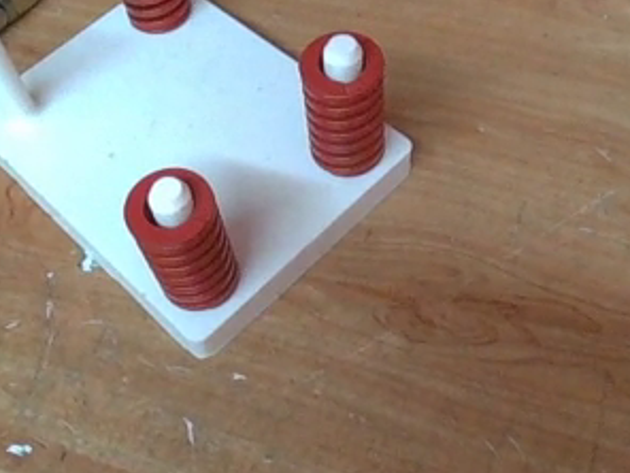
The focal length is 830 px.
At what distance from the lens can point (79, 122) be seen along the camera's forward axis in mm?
353

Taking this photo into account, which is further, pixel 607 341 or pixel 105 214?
pixel 105 214

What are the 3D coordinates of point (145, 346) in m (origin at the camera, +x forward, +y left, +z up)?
(0.314, 0.065, -0.042)

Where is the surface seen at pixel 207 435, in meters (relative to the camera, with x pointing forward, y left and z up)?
(0.294, 0.039, -0.071)

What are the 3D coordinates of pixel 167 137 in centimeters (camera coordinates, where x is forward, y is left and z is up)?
(34.6, 6.2, 4.2)

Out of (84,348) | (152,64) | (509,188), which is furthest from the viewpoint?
(152,64)

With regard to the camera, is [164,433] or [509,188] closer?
[164,433]

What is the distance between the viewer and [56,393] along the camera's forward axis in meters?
0.306

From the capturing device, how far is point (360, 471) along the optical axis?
0.933 feet

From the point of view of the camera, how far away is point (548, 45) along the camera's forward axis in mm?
377

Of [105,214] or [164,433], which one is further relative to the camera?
[105,214]

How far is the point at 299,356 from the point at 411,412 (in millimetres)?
46

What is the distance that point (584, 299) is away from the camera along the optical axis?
31.3 cm

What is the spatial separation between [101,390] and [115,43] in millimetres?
162

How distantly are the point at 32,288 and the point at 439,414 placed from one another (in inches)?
6.57

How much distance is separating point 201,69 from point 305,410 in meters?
0.158

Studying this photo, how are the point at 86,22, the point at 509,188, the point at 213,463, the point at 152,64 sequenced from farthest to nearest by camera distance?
the point at 86,22 → the point at 152,64 → the point at 509,188 → the point at 213,463

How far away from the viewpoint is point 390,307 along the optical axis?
0.316 meters

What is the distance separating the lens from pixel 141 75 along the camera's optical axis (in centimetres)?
36.4

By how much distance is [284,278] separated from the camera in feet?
1.033

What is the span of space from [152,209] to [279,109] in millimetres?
106

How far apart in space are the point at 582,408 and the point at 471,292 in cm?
5.7

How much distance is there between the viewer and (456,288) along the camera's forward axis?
318 millimetres
